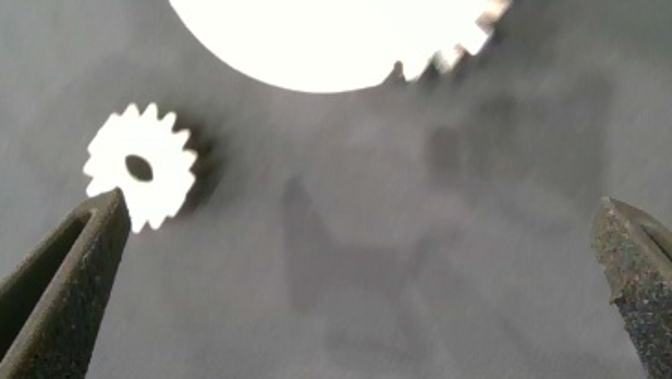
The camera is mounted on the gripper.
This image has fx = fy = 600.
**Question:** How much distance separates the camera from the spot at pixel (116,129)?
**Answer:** 217 mm

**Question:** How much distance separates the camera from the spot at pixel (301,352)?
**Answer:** 239 mm

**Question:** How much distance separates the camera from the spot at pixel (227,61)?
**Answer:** 222 mm

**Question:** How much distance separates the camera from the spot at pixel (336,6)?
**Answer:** 212 mm

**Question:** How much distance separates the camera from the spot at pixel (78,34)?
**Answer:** 244 mm

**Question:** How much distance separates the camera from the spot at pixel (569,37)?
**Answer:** 211 mm

